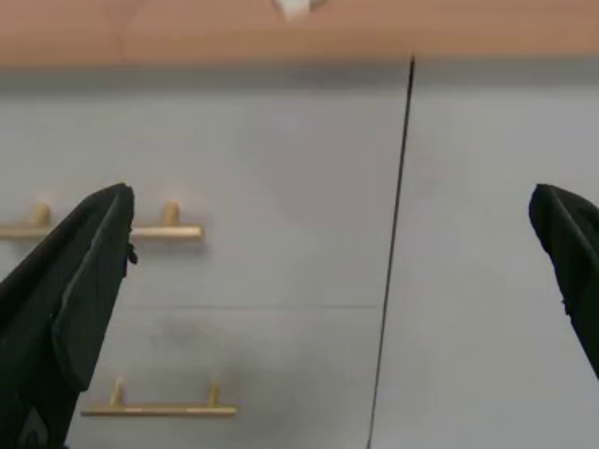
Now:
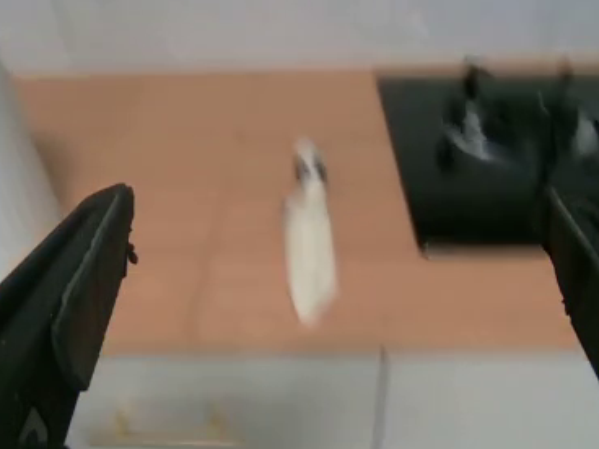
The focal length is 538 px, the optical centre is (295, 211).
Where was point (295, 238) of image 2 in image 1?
out of view
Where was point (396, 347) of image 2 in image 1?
[425, 41]
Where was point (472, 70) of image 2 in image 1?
out of view
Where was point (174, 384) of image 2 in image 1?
[101, 132]
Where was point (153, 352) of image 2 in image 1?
[55, 44]
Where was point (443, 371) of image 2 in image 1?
[487, 117]
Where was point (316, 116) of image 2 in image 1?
out of view
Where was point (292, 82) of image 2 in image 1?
out of view
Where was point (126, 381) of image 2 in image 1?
[28, 122]
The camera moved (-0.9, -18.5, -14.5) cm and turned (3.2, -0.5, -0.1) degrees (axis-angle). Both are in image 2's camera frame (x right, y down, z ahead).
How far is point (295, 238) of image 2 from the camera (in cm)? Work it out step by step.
Same point in image 1: out of view, so can't triangulate
Estimated depth ≈ 51.8 cm
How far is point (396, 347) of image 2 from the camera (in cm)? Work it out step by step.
Same point in image 1: (425, 41)
Lens distortion: small
Without the rotation = (425, 41) rotated by (-3.2, 0.5, 0.1) degrees = (428, 73)
Disparity in y = 73 − 347 = -274 px
Pixels from centre = 73 − 211 = -138 px
Depth = (focal length × move down − pixels from centre × move ahead) / disparity = (538 × (-18.5) − (-138) × (-14.5)) / (-274) = (-9953 − 2001) / (-274) = -11954 / (-274) = 43.6 cm
